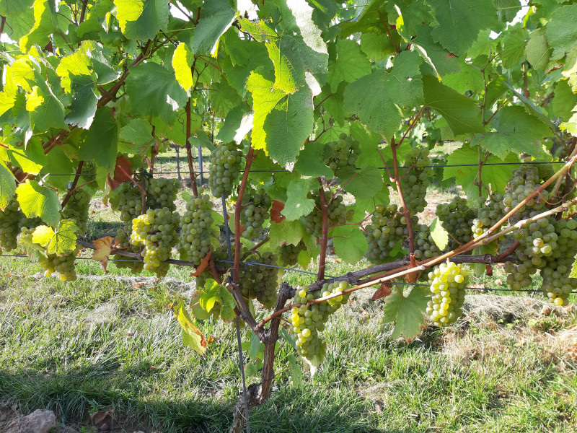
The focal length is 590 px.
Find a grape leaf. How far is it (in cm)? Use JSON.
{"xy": [386, 94], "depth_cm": 91.0}
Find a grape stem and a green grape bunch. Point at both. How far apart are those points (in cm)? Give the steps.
Grape stem: pixel (237, 251), depth ≈ 118.6 cm
Green grape bunch: pixel (314, 319), depth ≈ 107.9 cm
Gap across the image ≈ 19.0 cm
Depth gap = 118.6 − 107.9 = 10.7 cm
Straight-line distance = √(gap across the image² + depth gap²) = √(19.0² + 10.7²) = 21.8 cm
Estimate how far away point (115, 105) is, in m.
1.161
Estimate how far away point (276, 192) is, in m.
1.195
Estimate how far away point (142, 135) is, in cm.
119.3
